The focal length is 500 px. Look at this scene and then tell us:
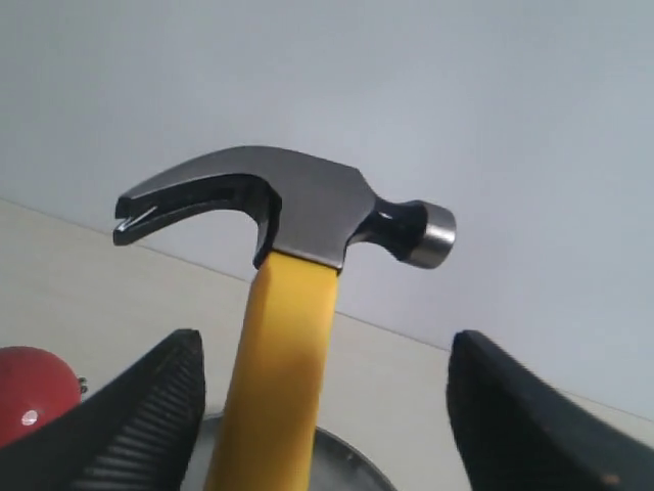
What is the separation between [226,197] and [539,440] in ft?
0.319

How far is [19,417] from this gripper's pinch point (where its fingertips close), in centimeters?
30.1

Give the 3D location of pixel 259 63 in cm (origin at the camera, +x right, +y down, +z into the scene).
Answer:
(-5.5, -13.4, 42.1)

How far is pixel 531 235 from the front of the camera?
1.412ft

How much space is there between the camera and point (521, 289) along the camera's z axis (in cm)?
46.5

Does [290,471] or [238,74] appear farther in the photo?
[238,74]

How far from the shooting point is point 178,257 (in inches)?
22.14

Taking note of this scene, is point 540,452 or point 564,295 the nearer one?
point 540,452

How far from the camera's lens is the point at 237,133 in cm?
46.1

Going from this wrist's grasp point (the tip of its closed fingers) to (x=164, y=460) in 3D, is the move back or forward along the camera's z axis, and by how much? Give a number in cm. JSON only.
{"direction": "back", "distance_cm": 2.7}

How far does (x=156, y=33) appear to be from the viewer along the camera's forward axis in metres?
0.432

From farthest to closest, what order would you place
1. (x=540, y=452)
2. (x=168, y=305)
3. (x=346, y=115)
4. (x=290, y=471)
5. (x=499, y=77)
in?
(x=168, y=305), (x=346, y=115), (x=499, y=77), (x=290, y=471), (x=540, y=452)

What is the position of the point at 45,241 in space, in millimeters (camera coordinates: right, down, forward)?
(-300, 17, 544)

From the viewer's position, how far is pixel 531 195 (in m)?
0.410

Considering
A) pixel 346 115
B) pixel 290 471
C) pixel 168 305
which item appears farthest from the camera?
pixel 168 305

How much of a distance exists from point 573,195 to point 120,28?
1.317 ft

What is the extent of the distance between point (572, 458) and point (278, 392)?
0.056 m

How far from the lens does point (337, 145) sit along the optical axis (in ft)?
1.440

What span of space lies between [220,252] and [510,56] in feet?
1.114

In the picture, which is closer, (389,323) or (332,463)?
(332,463)

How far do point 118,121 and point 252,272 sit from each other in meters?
0.202

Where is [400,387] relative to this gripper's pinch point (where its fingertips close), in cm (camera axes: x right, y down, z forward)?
(6.9, 11.9, 35.9)

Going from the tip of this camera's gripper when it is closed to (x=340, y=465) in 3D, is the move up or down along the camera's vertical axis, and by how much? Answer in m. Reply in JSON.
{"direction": "down", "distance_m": 0.150}

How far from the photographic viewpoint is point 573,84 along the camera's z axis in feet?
1.158

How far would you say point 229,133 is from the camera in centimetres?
46.3

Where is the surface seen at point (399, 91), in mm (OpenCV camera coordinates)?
(58, -106, 398)

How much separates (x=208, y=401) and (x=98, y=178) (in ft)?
0.877
